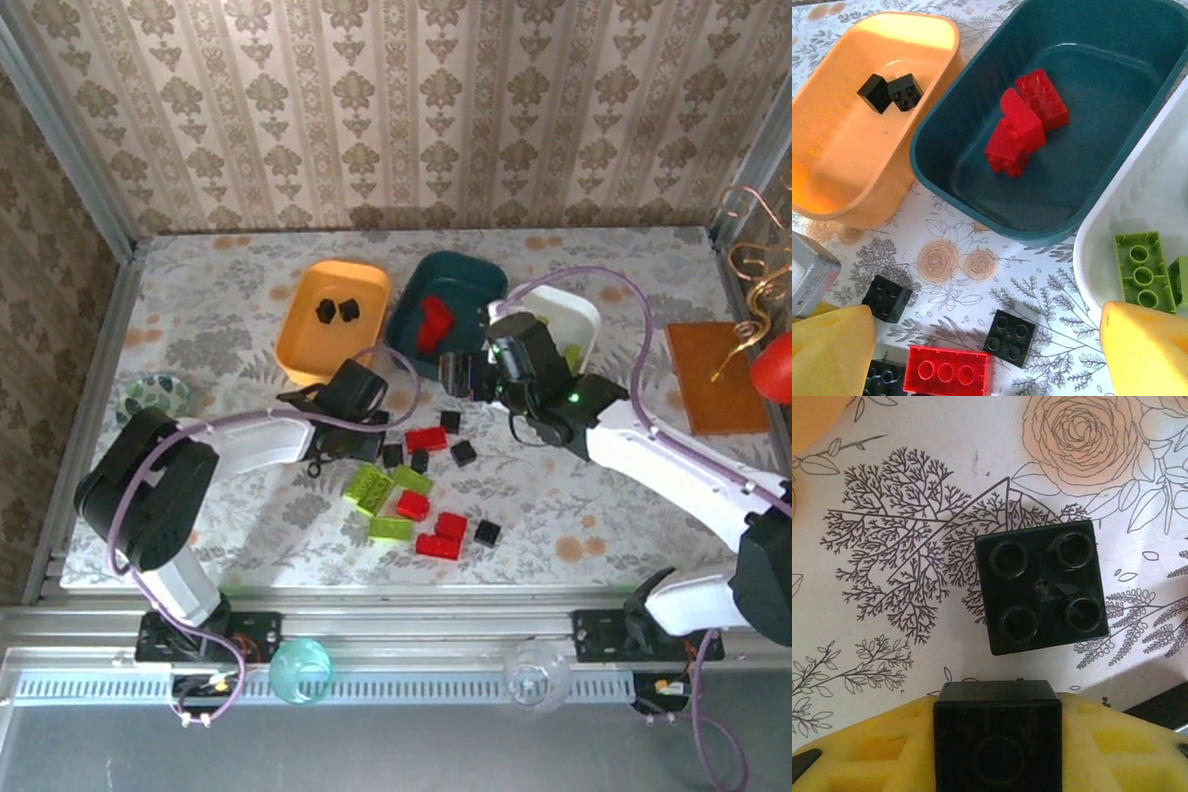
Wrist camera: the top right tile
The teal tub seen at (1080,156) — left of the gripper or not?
no
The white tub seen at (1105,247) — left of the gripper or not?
no
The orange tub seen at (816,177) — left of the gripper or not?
yes
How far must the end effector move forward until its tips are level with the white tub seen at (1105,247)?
It's 5.7 in.
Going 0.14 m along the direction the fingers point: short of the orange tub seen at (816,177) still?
yes
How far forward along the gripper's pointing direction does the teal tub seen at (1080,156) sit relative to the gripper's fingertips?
The teal tub seen at (1080,156): 8.6 in.
